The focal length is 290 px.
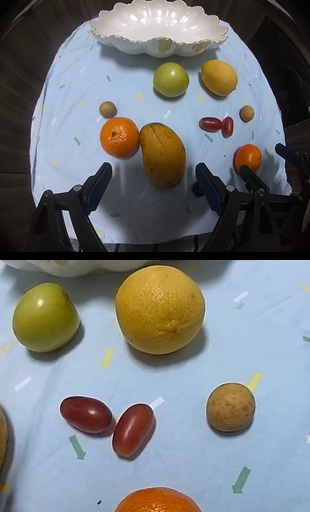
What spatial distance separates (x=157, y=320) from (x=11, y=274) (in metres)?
0.22

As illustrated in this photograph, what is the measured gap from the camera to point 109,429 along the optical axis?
0.17 meters

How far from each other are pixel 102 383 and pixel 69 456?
1.96 inches

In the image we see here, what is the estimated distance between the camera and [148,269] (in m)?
0.17

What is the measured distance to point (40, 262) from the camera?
0.660ft

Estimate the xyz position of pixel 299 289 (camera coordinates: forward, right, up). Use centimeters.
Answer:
(21.7, 11.5, 8.6)

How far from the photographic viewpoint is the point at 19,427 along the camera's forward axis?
0.582 feet

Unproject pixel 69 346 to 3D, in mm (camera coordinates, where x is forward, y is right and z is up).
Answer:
(208, -62, 30)

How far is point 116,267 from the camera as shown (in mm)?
214

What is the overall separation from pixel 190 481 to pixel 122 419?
1.93 inches

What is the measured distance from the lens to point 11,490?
155mm

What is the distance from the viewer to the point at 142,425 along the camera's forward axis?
6.12 inches

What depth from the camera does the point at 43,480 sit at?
15.7cm

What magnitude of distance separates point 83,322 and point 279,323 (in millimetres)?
145

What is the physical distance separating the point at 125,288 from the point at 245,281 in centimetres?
10.9

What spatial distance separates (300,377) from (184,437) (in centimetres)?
8.5

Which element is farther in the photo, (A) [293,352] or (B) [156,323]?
(A) [293,352]

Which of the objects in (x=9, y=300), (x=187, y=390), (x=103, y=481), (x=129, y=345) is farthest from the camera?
(x=9, y=300)

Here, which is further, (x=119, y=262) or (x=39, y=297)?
(x=119, y=262)

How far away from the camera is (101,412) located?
0.16m

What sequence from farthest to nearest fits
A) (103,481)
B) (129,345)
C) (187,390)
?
(129,345)
(187,390)
(103,481)

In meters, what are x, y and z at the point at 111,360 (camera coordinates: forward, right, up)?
(0.197, -0.029, 0.018)

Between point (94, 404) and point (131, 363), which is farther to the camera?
point (131, 363)
